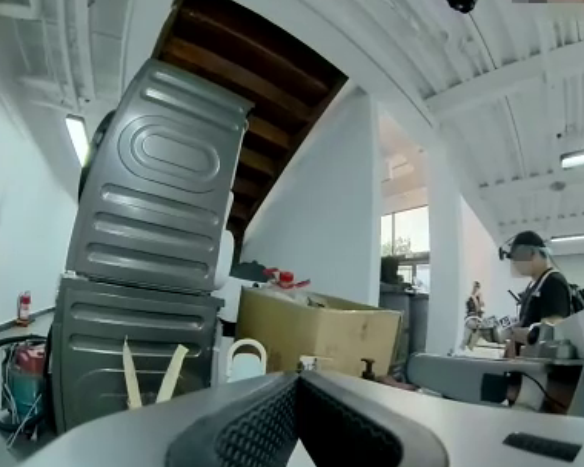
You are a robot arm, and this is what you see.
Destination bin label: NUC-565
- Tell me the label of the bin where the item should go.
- NUC-565
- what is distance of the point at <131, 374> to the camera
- 1.0 feet
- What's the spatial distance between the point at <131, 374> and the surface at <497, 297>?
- 19.2 feet
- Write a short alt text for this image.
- Fisheye view of a bright white workspace with stacked grey appliances, a cardboard box and a person at the right.
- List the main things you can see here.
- Two stacked dark grey appliances, a staircase, a large cardboard box, a fire extinguisher, a pump bottle, and a person in a cap.
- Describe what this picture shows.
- A wide-angle view of a white-walled workspace shows stacked grey appliances under a wooden staircase, an open cardboard box beside them, and a person in a dark cap standing on the right.
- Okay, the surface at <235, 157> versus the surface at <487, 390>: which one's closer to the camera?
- the surface at <487, 390>
